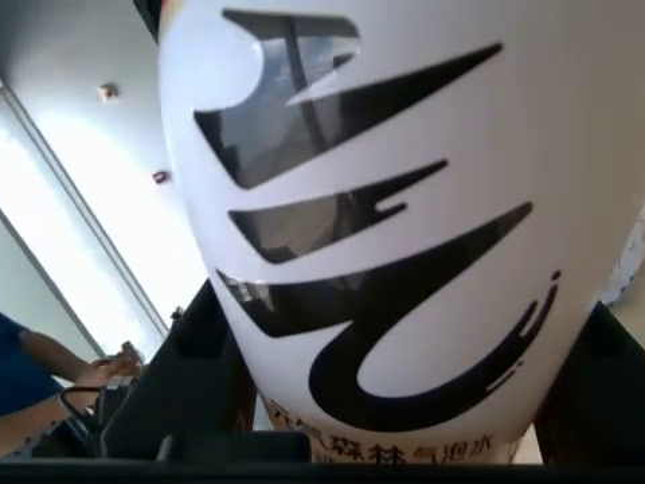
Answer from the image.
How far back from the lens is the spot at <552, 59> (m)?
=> ~0.046 m.
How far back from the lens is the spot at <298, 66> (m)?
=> ~0.047 m.
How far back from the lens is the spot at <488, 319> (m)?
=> ~0.060 m.
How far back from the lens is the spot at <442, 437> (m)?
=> ~0.073 m.
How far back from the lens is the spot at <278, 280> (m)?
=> ~0.061 m.
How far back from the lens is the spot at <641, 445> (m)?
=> ~0.060 m.
